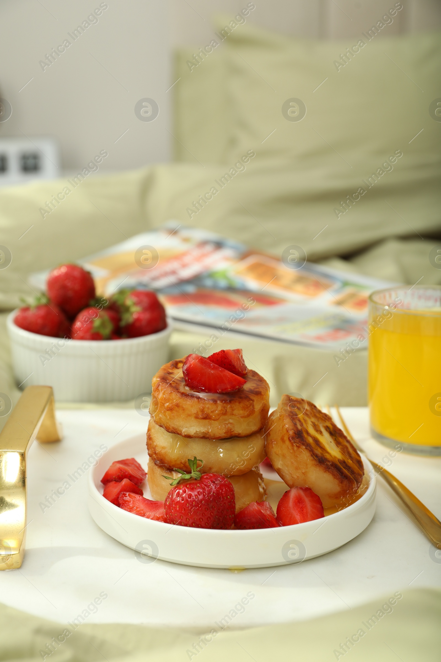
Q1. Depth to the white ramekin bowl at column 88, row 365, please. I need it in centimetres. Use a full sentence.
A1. The z-distance from the camera to the white ramekin bowl at column 88, row 365 is 81.0 centimetres.

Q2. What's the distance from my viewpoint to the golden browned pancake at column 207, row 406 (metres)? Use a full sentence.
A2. The distance from the camera to the golden browned pancake at column 207, row 406 is 0.575 metres.

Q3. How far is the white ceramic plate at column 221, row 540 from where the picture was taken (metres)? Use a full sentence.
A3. Relative to the camera, the white ceramic plate at column 221, row 540 sits at a depth of 0.546 metres.

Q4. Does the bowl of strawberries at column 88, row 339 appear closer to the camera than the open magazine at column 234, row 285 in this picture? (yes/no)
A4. Yes

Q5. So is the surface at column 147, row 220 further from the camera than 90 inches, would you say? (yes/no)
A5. No

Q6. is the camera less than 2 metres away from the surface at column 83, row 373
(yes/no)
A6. Yes

